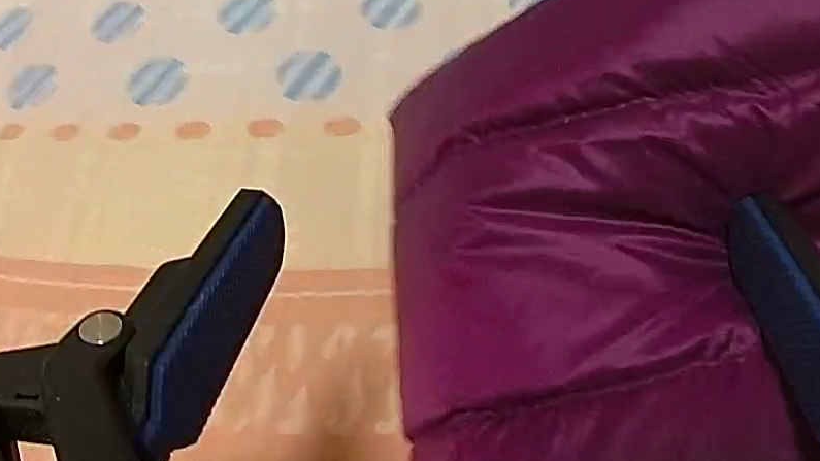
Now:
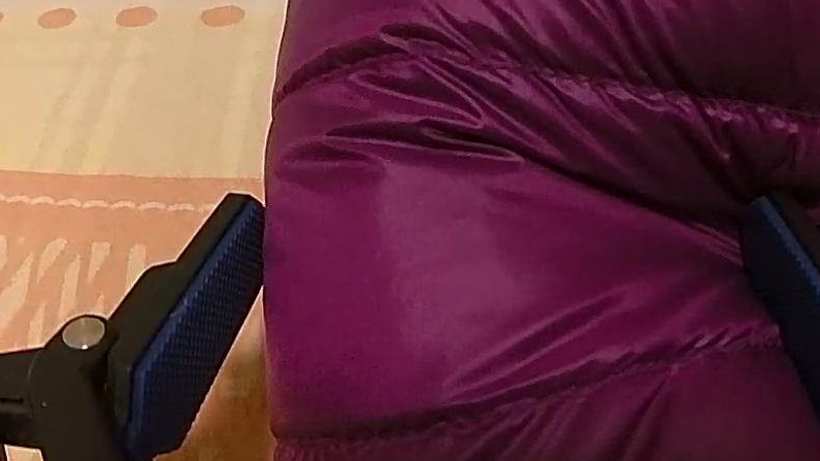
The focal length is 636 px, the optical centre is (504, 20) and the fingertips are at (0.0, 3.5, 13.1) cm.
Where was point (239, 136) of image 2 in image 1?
[369, 231]
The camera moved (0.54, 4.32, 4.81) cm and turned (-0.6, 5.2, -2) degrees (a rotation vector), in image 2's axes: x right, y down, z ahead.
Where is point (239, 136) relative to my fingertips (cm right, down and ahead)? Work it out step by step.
Same point in image 1: (369, 231)
Lens distortion: too large to triangulate
Depth by eye: about 18.1 cm
Right of the camera: about -8.1 cm
Down from the camera: about 3.6 cm
Offset = (right, down, depth) - fingertips = (-8.1, 3.6, 18.1) - (0.0, 3.5, 13.1) = (-8.1, 0.1, 5.0) cm
Is that point where the fingertips would close? no
